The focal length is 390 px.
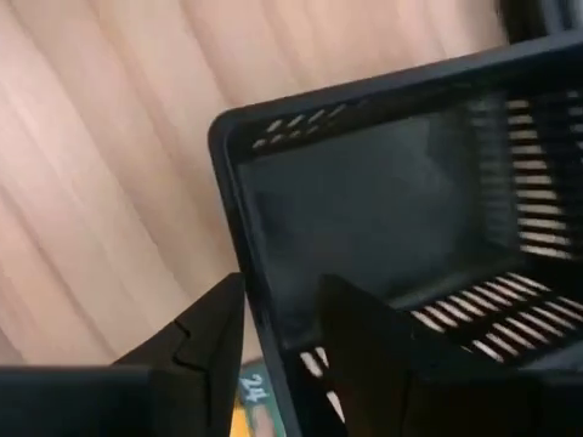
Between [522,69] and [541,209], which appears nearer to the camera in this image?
[522,69]

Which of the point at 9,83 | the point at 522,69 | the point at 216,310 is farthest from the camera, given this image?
the point at 522,69

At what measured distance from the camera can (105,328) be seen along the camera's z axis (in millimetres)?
146

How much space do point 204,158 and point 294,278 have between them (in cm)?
6.3

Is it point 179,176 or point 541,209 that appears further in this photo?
point 541,209

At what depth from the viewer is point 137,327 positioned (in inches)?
5.91

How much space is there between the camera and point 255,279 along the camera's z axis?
101 mm

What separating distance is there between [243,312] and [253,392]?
0.090 m

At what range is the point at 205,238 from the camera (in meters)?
0.155

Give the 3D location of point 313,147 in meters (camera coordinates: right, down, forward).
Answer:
(0.009, -0.029, 0.165)

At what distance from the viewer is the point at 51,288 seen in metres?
0.137

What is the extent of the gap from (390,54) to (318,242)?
0.086m

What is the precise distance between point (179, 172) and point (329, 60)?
0.077m

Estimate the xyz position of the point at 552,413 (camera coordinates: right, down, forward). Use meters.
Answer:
(0.023, 0.017, 0.037)

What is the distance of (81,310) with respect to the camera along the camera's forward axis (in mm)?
142

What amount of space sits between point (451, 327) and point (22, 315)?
0.169 m

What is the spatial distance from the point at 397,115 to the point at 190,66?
3.41 inches

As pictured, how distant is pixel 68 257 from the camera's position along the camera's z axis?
0.138m

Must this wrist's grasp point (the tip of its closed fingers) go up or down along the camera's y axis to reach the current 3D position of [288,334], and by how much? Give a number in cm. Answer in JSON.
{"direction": "down", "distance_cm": 3.1}

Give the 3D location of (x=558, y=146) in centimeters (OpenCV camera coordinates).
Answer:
(11.3, -3.1, 17.9)

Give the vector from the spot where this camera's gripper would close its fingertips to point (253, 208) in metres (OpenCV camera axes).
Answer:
(-0.015, -0.023, 0.048)

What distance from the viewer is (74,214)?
13.7 cm

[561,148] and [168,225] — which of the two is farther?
[561,148]

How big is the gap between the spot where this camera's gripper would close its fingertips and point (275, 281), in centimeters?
5.6

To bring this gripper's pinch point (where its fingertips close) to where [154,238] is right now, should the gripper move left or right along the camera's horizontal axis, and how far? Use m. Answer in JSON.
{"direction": "left", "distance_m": 0.053}

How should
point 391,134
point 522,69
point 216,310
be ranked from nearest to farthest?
point 216,310, point 522,69, point 391,134

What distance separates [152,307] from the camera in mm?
151
